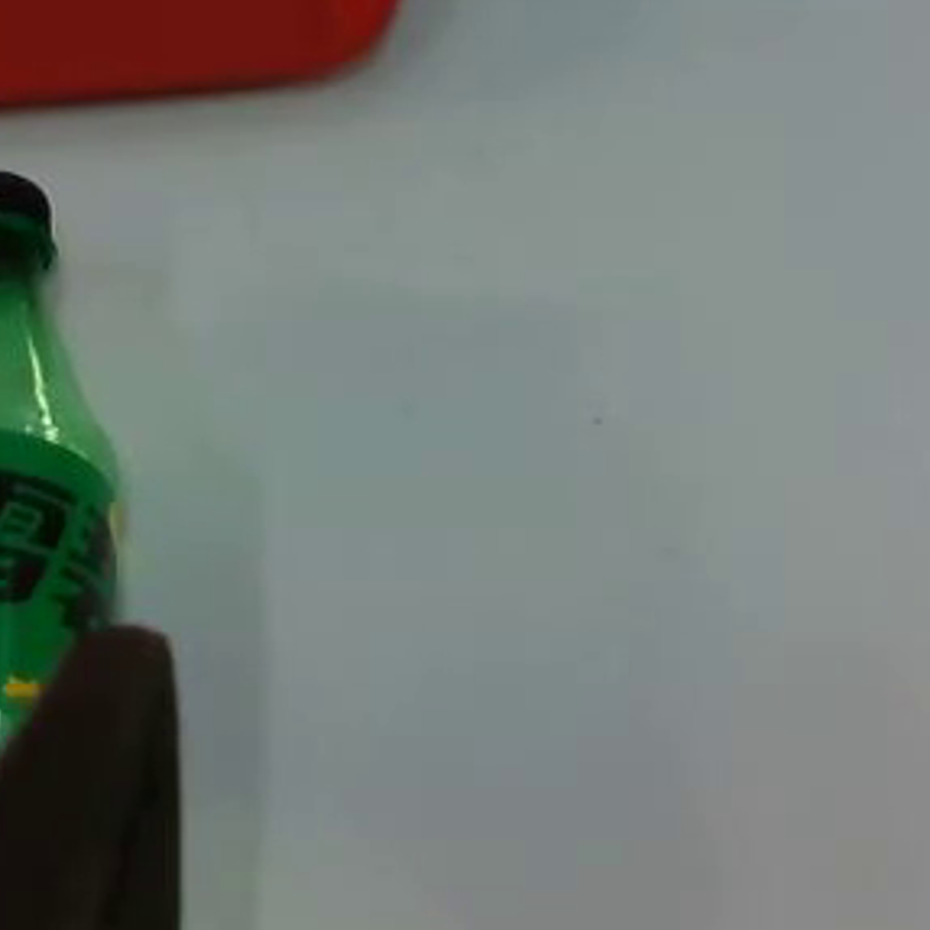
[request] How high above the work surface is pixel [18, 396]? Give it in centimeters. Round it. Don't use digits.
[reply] five centimetres
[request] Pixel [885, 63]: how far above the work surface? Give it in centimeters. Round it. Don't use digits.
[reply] zero centimetres
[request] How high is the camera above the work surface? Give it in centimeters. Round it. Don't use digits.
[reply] thirty-nine centimetres
